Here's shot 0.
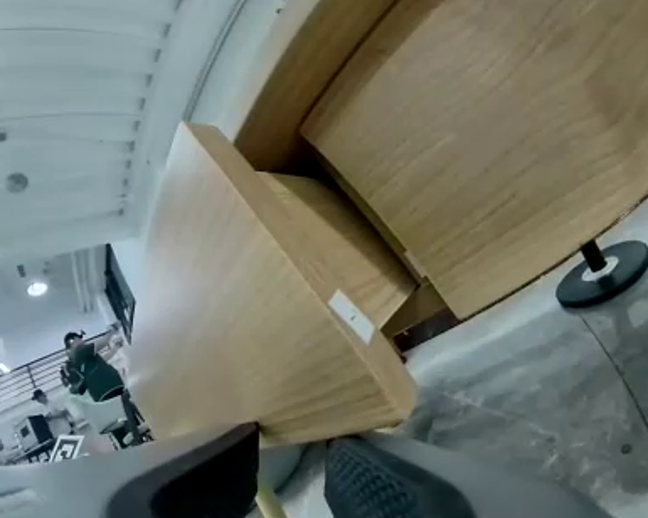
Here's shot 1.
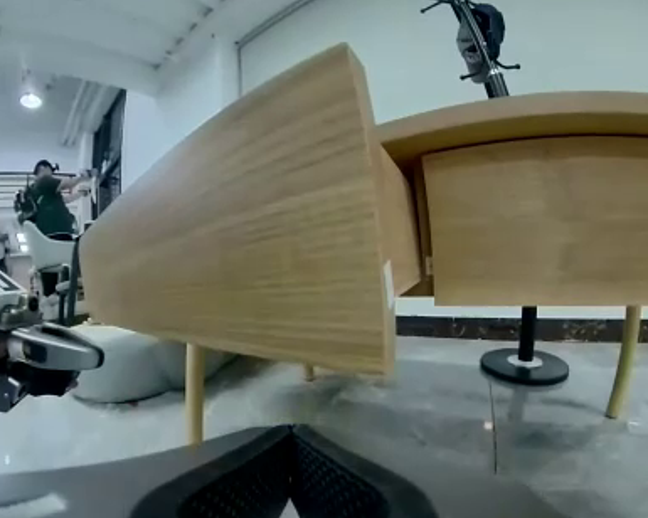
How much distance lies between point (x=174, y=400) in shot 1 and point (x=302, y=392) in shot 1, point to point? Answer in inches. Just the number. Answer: 14.8
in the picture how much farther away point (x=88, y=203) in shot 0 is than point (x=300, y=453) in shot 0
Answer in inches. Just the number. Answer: 62.9
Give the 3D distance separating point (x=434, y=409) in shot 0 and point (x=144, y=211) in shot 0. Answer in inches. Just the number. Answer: 129.7
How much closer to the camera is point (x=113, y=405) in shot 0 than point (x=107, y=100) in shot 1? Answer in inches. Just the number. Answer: 133.5
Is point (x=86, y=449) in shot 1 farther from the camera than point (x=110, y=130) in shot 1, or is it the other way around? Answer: point (x=110, y=130) in shot 1
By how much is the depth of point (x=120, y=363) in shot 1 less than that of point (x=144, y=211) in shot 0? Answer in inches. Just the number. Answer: 81.8
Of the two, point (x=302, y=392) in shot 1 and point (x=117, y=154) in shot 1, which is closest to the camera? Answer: point (x=302, y=392) in shot 1
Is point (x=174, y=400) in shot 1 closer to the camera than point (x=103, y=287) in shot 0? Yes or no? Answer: yes
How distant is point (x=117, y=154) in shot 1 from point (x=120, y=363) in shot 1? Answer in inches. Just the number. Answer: 211.4
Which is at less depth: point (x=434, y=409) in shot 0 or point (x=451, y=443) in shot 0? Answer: point (x=451, y=443) in shot 0
